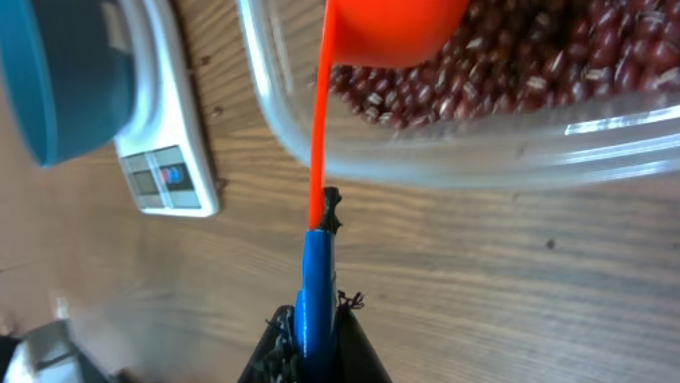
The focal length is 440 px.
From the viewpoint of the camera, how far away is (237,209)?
13.41 inches

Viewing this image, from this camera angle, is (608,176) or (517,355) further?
(517,355)

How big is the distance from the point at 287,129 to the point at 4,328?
1129 millimetres

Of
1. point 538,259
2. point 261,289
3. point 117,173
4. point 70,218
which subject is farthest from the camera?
point 70,218

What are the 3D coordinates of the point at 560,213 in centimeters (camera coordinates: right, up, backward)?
(8.5, -0.8, -17.0)

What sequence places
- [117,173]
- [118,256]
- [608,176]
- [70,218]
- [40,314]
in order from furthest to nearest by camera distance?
[40,314] → [70,218] → [118,256] → [117,173] → [608,176]

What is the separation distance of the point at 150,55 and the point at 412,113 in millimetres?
243

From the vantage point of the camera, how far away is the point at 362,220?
247mm

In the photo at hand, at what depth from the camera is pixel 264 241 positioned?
32.5cm

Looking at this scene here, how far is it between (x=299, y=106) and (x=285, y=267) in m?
0.176

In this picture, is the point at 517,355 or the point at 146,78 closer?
the point at 517,355

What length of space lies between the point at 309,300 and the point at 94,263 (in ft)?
2.471

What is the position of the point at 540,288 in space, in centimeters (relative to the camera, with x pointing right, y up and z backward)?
(8.2, -4.0, -18.3)

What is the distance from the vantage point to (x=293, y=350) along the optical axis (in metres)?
0.074

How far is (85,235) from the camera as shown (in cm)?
71.2

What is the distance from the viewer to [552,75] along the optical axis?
0.420 feet

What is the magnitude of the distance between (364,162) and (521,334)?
0.115 m

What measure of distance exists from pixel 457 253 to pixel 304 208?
0.356 feet

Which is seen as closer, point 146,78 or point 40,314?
point 146,78

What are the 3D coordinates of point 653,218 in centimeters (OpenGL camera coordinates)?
(10.6, -0.9, -14.9)

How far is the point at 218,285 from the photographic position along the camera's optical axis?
39.5 cm

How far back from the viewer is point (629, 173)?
0.150 meters

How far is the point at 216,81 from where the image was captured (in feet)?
1.050
